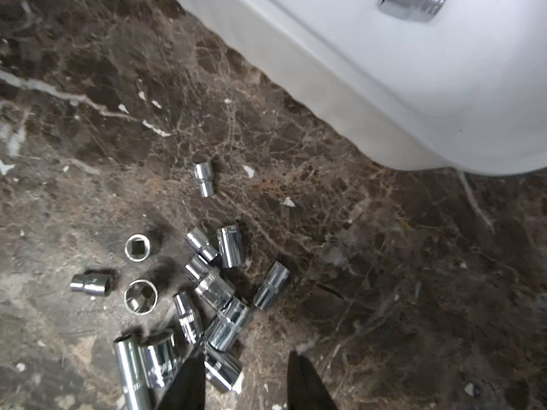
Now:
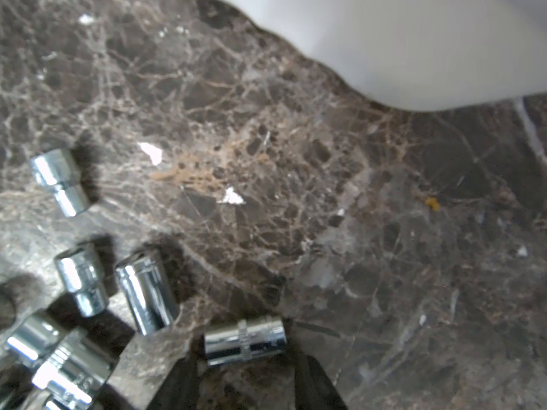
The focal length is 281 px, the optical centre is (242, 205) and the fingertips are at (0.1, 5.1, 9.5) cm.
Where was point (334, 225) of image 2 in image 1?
[345, 228]
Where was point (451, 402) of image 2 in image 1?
[413, 360]
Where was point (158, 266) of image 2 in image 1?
[240, 232]
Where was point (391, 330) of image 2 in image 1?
[376, 301]
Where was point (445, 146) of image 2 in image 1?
[415, 193]
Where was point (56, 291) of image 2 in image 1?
[184, 238]
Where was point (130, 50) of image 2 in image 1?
[246, 118]
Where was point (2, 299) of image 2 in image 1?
[155, 237]
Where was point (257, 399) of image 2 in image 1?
[288, 329]
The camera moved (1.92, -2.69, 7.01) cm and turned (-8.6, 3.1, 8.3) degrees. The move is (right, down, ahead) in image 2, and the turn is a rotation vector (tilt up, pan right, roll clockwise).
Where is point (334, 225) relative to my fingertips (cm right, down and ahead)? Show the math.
Same point in image 1: (345, 228)
Lens distortion: small
With the camera's turn undone = (345, 228) rotated by (8.6, -3.1, -8.3) degrees = (328, 172)
Disparity in y = 172 − 225 = -53 px
Pixels from centre = 172 − 205 = -33 px
Depth = (focal length × move down − pixels from centre × move ahead) / disparity = (281 × (-2.69) − (-33) × 7.01) / (-53) = (-755.89 − (-231.33)) / (-53) = -524.56 / (-53) = 9.9 cm
Right of the camera = (x − centre x) × depth / focal length = (334 − 242) × 9.9 / 281 = 3.2 cm
Down from the camera = (y − centre y) × depth / focal length = (225 − 205) × 9.9 / 281 = 0.7 cm
From the fingertips = (right, down, depth) − fingertips = (3.2, 0.7, 9.9) − (0.1, 5.1, 9.5) = (3.1, -4.4, 0.4) cm
If I closed now, would that point be between the fingertips? no
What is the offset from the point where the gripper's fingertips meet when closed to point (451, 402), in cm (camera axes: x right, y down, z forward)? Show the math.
Same point in image 1: (413, 360)
Lens distortion: small
With the camera's turn undone = (413, 360) rotated by (8.6, -3.1, -8.3) degrees = (399, 283)
Disparity in y = 283 − 402 = -119 px
Pixels from centre = 283 − 205 = 78 px
Depth = (focal length × move down − pixels from centre × move ahead) / disparity = (281 × (-2.69) − 78 × 7.01) / (-119) = (-755.89 − 546.78) / (-119) = -1302.67 / (-119) = 10.9 cm
Right of the camera ≈ 8.2 cm
Down from the camera ≈ 7.2 cm
From the fingertips = (right, down, depth) − fingertips = (8.2, 7.2, 10.9) − (0.1, 5.1, 9.5) = (8.1, 2.1, 1.4) cm
If I closed now, would that point be between the fingertips? no
